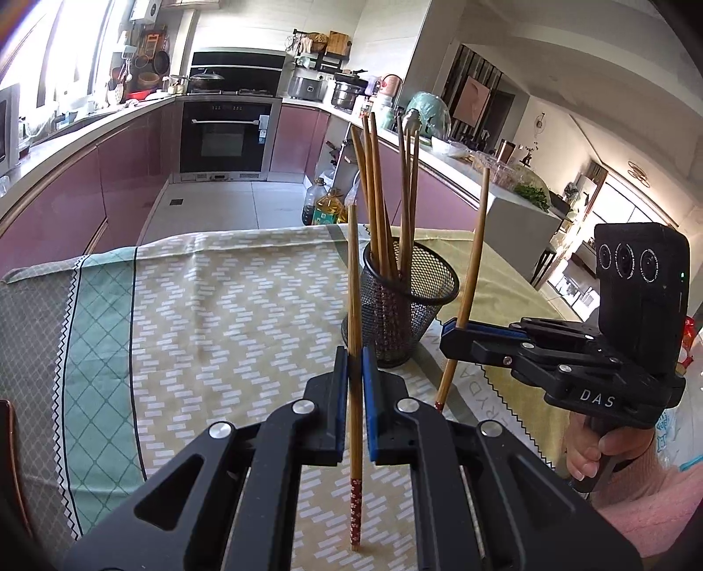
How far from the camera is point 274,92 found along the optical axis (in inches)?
77.76

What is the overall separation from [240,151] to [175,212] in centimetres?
79.3

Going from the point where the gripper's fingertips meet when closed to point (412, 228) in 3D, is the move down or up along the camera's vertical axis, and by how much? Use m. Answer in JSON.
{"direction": "up", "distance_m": 0.088}

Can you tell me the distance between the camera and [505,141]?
1.04 meters

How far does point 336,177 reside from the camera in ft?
5.75

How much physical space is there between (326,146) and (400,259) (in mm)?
1998

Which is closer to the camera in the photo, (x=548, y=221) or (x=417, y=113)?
(x=548, y=221)

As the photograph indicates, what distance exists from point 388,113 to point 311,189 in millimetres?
718

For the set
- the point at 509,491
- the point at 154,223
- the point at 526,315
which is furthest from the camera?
the point at 154,223

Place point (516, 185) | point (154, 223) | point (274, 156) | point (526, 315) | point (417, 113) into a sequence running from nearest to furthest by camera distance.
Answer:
point (526, 315) → point (516, 185) → point (417, 113) → point (154, 223) → point (274, 156)

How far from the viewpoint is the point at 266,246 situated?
332 millimetres

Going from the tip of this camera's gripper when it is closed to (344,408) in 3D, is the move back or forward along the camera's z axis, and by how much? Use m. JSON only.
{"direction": "back", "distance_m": 0.048}

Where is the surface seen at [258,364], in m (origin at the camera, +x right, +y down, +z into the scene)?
(-0.084, 0.070, 0.222)

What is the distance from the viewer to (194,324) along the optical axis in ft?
0.74

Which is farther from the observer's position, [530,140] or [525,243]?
[530,140]

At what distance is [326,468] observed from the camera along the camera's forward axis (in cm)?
16.9

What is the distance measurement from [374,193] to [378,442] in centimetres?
19.1

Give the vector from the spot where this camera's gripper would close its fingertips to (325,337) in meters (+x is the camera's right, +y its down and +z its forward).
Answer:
(-0.028, 0.018, 0.138)

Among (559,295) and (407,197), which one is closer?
(407,197)

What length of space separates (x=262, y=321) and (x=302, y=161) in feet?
7.69

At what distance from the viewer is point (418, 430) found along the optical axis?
0.07 meters

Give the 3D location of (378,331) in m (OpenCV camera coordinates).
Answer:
(0.022, 0.041, 0.234)

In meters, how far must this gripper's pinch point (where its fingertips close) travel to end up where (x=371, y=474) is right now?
0.12

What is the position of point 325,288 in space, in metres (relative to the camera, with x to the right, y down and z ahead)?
(-0.033, 0.004, 0.320)

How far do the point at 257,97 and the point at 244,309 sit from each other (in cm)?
218.1

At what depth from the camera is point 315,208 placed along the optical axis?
1.65 meters

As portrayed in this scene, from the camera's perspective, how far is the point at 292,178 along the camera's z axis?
91.37 inches
